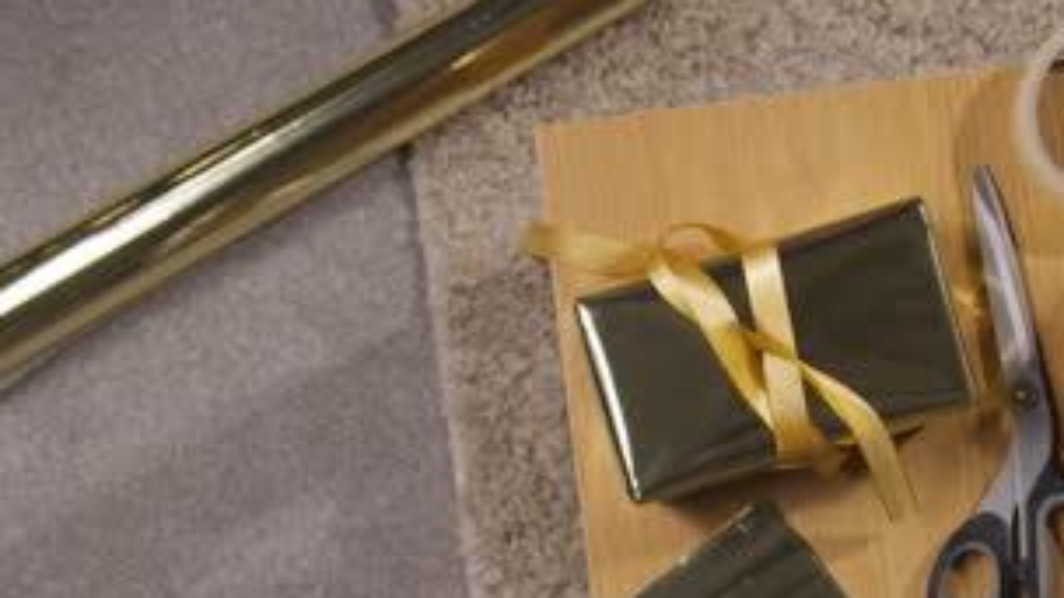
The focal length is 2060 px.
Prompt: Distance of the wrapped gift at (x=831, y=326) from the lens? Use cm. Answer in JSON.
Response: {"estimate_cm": 86.2}

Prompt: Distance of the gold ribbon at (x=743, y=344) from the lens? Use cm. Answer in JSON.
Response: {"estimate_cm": 85.2}

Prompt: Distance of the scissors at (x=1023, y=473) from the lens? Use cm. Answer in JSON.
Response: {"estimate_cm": 87.4}

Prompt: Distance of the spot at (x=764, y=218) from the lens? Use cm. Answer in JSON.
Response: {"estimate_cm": 90.3}

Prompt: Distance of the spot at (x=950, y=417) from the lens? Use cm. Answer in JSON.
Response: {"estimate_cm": 88.8}

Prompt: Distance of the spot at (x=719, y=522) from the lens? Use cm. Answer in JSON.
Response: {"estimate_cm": 89.7}

